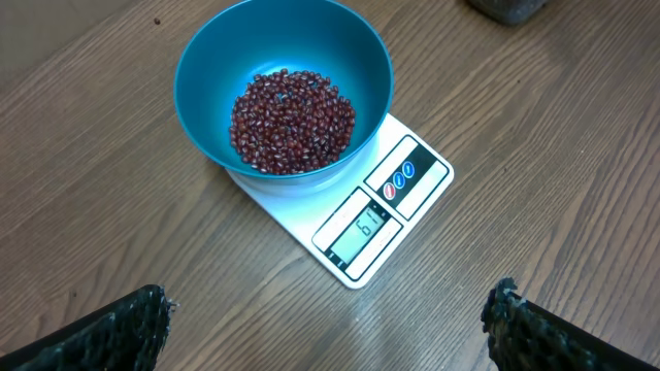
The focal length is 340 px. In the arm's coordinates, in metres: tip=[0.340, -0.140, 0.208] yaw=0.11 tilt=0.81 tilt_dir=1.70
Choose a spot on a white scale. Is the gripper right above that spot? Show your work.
White scale: at (349, 209)
Where the gripper would land: (334, 308)
Error right in the image ≈ 0.012 m
Error up in the image ≈ 0.085 m
Image right, in the arm's axes = (cos(yaw), sin(yaw)) = (cos(0.11), sin(0.11)) = (0.994, 0.110)
Image up, in the arm's axes = (-sin(yaw), cos(yaw)) = (-0.110, 0.994)
Move = error right × image right + error up × image up = 0.012 × (0.994, 0.110) + 0.085 × (-0.110, 0.994) = (0.003, 0.086) m
New position = tip + move = (0.340, -0.140) + (0.003, 0.086) = (0.343, -0.054) m
Distance to move = √(0.003² + 0.086²) = 0.086 m
Lined up (within 0.02 m)? 0.086 ≥ 0.02, so no
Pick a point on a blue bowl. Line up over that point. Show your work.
Blue bowl: at (269, 35)
Where the gripper would land: (334, 308)
Error right in the image ≈ -0.060 m
Error up in the image ≈ 0.236 m
Image right, in the arm's axes = (cos(yaw), sin(yaw)) = (cos(0.11), sin(0.11)) = (0.994, 0.110)
Image up, in the arm's axes = (-sin(yaw), cos(yaw)) = (-0.110, 0.994)
Move = error right × image right + error up × image up = -0.060 × (0.994, 0.110) + 0.236 × (-0.110, 0.994) = (-0.086, 0.228) m
New position = tip + move = (0.340, -0.140) + (-0.086, 0.228) = (0.254, 0.088) m
Distance to move = √((-0.086)² + 0.228²) = 0.244 m
Already lined up (within 0.02 m)? 0.244 ≥ 0.02, so no
